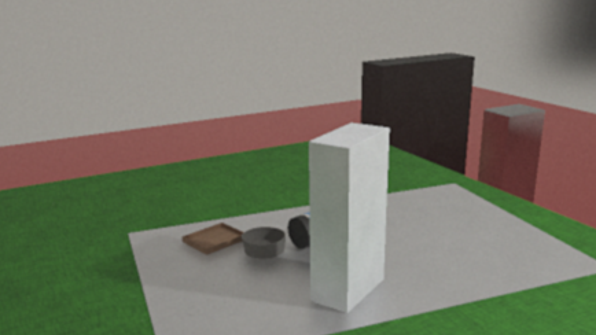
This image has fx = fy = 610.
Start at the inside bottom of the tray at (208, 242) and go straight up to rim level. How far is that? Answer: 0.8 cm
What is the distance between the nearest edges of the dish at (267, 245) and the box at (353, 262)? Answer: 10.7 cm
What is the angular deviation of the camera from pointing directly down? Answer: 72°
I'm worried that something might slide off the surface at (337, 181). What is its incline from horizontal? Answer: 90°
